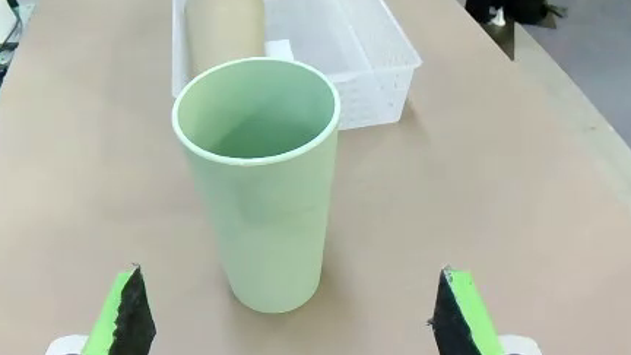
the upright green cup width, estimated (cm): 6.9
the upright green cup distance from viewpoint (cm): 24.9
